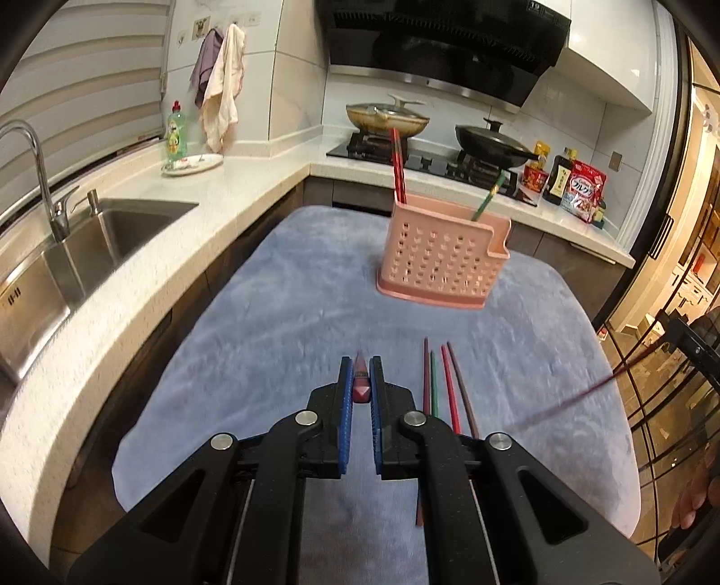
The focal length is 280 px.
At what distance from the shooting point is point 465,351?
356 millimetres

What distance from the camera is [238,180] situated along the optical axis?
0.584 m

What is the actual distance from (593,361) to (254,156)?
1022 millimetres

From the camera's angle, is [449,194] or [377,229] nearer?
[377,229]

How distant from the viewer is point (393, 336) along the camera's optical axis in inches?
14.16

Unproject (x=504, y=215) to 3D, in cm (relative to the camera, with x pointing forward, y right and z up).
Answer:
(75.4, 44.5, 23.8)

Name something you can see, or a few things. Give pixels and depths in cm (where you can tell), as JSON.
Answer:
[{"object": "pink perforated basket", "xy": [443, 261], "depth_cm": 37.3}, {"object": "sink", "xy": [90, 243]}, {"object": "red chopstick", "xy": [362, 386]}, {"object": "blue cloth", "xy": [279, 342], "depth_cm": 32.3}, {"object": "tap", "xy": [40, 171]}]

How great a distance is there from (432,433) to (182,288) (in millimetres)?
378

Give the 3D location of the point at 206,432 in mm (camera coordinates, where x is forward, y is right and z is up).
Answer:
(218, -153, -139)

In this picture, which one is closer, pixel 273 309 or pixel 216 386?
pixel 216 386

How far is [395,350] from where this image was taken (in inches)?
13.45

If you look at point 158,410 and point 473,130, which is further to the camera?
point 473,130

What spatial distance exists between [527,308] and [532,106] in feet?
3.833

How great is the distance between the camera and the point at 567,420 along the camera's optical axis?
274 mm

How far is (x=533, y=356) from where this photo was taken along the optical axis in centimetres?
36.2

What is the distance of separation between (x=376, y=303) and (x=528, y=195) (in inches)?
37.21

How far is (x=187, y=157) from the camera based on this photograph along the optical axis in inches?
27.38

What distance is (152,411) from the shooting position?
0.696ft
